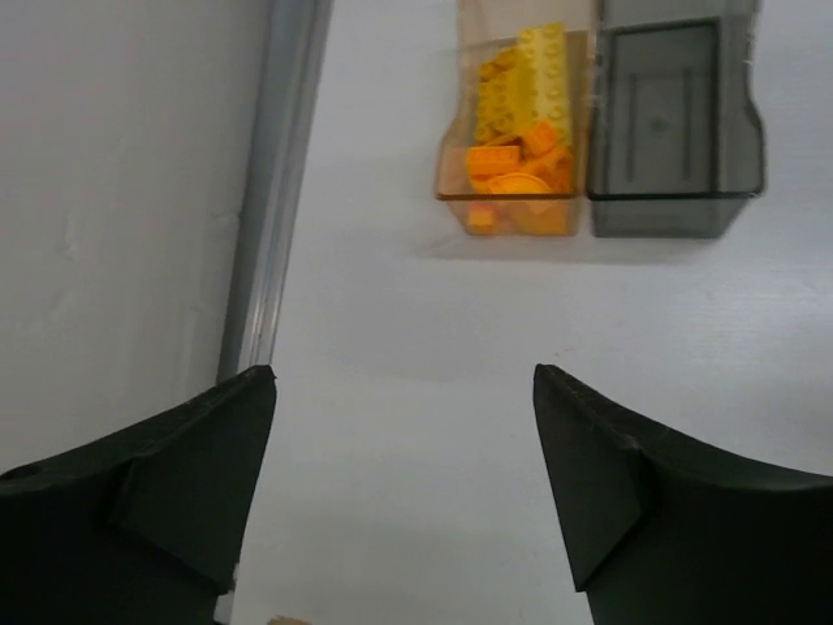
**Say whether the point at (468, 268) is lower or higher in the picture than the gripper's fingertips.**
higher

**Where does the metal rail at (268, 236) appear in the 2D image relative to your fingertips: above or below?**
above

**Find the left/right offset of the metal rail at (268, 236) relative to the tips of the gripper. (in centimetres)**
left 12.5 cm

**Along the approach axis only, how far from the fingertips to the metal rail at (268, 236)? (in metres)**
0.253 m

